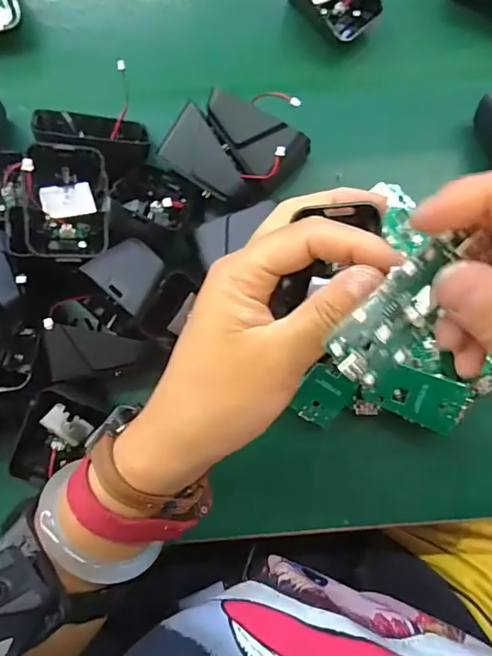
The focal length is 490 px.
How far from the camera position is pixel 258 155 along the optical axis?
0.305m

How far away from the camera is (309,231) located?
0.620ft

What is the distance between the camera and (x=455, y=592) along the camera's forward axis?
420mm

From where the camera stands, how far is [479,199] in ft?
0.480

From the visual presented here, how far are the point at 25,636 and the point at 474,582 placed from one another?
1.278ft

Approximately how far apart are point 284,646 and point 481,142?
32.9 centimetres

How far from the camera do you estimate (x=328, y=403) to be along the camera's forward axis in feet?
1.016

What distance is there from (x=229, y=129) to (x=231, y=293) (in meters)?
0.156

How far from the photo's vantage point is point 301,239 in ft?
0.623

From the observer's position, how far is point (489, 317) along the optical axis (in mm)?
155

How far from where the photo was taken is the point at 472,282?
0.156 meters

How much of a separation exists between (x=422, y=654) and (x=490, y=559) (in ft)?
0.924

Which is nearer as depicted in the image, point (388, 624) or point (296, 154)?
point (388, 624)

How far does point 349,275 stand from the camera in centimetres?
18.8

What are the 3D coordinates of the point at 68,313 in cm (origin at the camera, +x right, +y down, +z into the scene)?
(-11.5, -0.9, 32.3)

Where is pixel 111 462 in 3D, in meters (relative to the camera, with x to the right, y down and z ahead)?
(-0.058, 0.058, 0.213)

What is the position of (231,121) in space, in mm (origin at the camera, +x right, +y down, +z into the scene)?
(-9, -127, 305)

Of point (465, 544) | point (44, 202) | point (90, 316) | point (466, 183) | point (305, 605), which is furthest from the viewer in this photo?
point (465, 544)

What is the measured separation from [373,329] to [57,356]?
7.93 inches

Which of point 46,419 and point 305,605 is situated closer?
point 305,605

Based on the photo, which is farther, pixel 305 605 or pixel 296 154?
pixel 296 154

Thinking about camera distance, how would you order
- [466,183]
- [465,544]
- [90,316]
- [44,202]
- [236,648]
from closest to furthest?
1. [466,183]
2. [236,648]
3. [44,202]
4. [90,316]
5. [465,544]

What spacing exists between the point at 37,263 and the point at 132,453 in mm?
153
